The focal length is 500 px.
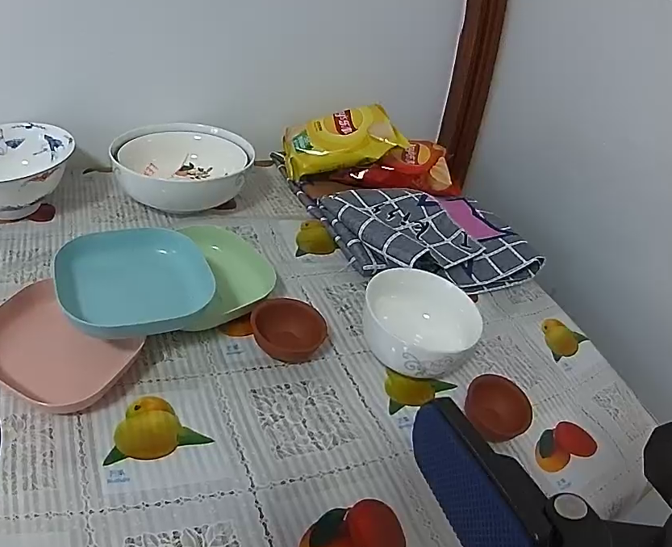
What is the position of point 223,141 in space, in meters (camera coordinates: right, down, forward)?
(-0.160, -0.192, 0.692)

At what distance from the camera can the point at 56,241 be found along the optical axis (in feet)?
1.675

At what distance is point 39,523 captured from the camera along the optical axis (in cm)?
26.7

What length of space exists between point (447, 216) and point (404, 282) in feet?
0.658

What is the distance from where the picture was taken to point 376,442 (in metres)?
0.406

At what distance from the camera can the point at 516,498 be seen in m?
0.082

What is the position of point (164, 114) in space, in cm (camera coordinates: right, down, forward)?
(-24.8, -24.0, 68.3)

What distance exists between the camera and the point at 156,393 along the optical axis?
391mm

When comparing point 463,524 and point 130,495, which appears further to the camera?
point 130,495

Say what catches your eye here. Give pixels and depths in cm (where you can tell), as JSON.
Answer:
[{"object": "folded checked cloth", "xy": [425, 234]}, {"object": "small brown bowl", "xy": [288, 329], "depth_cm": 48.4}, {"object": "wide white bowl", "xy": [181, 166]}, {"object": "pink plate", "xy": [54, 359], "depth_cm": 38.0}, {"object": "green plate", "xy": [235, 267], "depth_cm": 55.1}, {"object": "blue-patterned bowl", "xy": [6, 166]}]

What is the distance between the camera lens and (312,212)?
0.687m

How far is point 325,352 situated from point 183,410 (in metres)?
0.153

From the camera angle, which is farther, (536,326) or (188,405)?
(536,326)

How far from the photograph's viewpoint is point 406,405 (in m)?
0.451

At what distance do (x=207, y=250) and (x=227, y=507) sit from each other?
31.6cm

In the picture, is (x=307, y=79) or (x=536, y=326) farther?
(x=307, y=79)

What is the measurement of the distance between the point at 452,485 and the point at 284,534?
27.0cm

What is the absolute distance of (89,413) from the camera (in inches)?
13.95
